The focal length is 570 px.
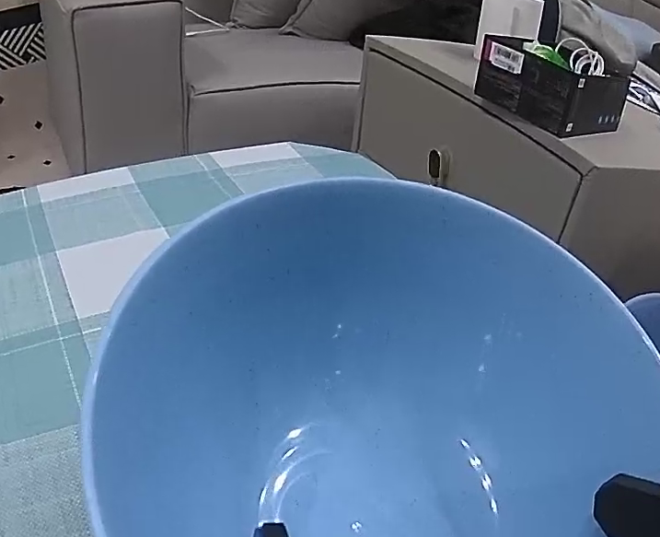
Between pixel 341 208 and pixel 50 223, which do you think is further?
pixel 50 223

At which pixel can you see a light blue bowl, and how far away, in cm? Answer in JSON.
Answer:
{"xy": [384, 426], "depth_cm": 19.9}

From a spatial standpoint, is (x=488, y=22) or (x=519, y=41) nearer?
(x=519, y=41)

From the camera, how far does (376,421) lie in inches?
7.84

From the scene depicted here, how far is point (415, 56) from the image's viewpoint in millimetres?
735

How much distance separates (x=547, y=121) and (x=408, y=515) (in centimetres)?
49.5

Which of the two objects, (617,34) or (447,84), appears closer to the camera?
(447,84)

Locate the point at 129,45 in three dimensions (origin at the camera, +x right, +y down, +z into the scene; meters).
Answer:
(-0.293, -0.369, 0.814)

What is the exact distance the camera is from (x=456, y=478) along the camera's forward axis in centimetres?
19.2

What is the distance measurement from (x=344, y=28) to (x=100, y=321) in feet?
3.86

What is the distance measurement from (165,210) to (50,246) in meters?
0.09

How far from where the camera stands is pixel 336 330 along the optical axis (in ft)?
0.64

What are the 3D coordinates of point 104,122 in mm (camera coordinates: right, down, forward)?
(-360, -260, 876)

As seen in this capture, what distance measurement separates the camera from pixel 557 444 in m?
0.18

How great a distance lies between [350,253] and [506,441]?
0.285 feet

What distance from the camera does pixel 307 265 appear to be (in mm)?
184

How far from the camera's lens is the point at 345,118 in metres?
1.08

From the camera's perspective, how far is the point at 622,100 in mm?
630

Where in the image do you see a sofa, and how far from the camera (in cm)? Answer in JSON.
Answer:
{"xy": [292, 39], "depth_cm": 128.2}
